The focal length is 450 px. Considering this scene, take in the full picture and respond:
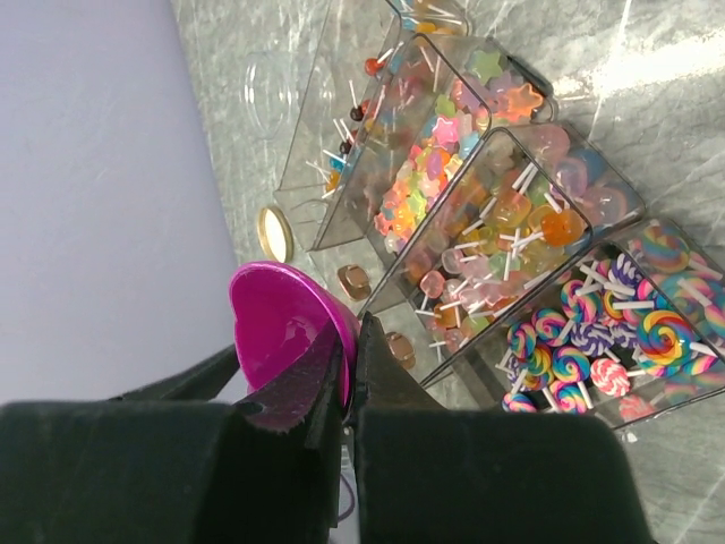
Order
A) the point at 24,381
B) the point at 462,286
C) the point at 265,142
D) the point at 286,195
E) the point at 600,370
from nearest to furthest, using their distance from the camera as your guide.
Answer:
the point at 600,370 < the point at 462,286 < the point at 286,195 < the point at 265,142 < the point at 24,381

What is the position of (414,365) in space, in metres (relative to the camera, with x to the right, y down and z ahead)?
(0.039, 0.087, 0.406)

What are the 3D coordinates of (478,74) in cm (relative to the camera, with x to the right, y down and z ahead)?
(7.1, -12.9, 29.3)

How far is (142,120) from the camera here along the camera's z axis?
2.484 feet

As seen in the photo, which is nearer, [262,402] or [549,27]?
[262,402]

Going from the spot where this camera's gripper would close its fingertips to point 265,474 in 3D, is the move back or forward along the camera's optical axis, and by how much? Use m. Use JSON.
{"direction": "back", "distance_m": 0.103}

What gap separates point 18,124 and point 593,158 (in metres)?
0.792

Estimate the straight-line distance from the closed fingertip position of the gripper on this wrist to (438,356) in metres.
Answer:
0.269

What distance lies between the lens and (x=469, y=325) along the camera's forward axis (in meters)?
0.349

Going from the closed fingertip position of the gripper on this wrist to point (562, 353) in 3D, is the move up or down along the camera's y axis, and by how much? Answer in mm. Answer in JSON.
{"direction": "down", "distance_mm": 37}

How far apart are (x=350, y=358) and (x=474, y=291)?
0.251m

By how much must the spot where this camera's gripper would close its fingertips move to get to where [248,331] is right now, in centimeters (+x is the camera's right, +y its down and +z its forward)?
(-4.3, 0.6, 2.5)

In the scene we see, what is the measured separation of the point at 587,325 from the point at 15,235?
78.2cm

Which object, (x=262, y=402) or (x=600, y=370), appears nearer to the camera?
(x=262, y=402)

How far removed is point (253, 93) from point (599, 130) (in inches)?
17.93

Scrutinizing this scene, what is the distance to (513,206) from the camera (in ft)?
0.934

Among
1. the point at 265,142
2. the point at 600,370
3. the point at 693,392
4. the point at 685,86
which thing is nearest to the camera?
the point at 685,86

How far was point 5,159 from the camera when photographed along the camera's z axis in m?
0.655

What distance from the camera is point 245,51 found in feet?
1.839

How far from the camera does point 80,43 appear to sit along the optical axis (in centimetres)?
70.2

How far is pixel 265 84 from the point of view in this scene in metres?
0.541

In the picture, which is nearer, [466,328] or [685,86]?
[685,86]

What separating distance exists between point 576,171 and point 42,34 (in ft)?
2.665

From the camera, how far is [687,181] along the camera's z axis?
220 millimetres

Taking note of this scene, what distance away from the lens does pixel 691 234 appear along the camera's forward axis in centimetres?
22.5

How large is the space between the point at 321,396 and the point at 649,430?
272 millimetres

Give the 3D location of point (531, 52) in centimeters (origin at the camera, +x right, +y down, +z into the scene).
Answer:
(9.6, -13.1, 26.6)
